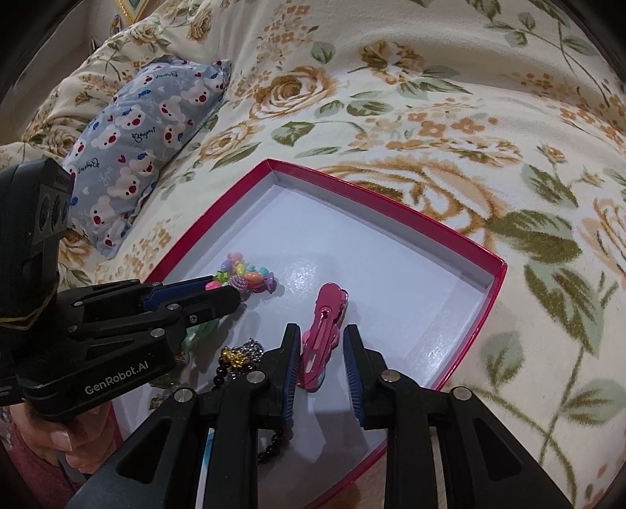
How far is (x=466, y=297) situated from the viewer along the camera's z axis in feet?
0.386

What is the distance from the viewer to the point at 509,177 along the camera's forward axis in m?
0.151

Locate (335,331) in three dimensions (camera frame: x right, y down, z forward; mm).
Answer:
(10, 34, 127)

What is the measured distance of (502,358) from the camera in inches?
3.88

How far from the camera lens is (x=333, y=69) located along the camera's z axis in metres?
0.304

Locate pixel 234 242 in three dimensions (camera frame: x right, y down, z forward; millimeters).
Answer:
(-73, -23, 203)

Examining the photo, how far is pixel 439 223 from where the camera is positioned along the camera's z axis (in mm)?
121

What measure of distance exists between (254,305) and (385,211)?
0.108 metres

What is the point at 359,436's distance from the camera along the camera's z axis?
0.325 ft

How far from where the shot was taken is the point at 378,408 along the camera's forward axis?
0.224ft

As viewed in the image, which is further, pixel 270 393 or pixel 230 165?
pixel 230 165

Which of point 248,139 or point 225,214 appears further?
point 248,139

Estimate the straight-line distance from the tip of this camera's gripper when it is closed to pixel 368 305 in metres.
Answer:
0.033

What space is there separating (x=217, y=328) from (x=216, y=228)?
95mm

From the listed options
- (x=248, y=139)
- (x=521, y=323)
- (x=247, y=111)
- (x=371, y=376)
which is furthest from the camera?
(x=247, y=111)

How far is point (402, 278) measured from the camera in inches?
5.40

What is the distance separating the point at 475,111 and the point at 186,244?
0.355 meters

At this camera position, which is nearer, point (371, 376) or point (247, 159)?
point (371, 376)

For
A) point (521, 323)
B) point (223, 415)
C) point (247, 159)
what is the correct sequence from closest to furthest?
point (223, 415), point (521, 323), point (247, 159)

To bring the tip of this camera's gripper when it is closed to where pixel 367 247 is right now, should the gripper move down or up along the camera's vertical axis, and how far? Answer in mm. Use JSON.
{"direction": "up", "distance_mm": 50}

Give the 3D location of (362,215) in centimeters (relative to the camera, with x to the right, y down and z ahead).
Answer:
(3.2, -3.8, 16.7)

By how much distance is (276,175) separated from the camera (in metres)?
0.219

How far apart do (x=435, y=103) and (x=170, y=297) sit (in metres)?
0.357

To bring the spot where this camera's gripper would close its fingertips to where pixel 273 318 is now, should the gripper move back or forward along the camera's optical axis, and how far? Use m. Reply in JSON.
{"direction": "forward", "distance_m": 0.023}

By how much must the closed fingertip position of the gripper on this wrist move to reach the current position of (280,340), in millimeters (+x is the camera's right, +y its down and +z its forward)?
(-24, 7, 13)

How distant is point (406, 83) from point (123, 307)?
42.3cm

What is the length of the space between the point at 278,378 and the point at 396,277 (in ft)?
0.300
